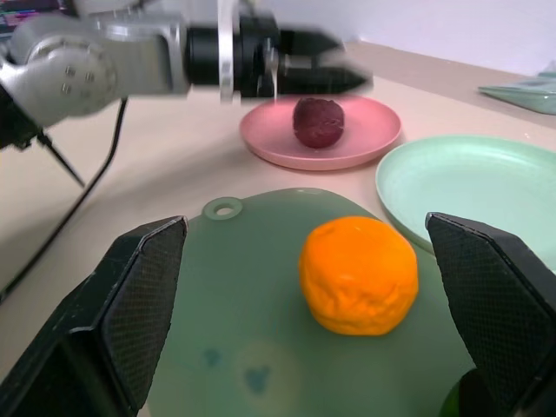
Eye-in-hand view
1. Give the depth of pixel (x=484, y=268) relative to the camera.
2.9 inches.
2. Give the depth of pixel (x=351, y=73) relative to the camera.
11.6 inches.
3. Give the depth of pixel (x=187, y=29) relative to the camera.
10.1 inches.
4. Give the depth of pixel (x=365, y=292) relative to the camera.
7.0 inches.
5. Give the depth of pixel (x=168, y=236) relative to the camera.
3.4 inches.
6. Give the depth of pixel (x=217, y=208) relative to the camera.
12.6 inches.
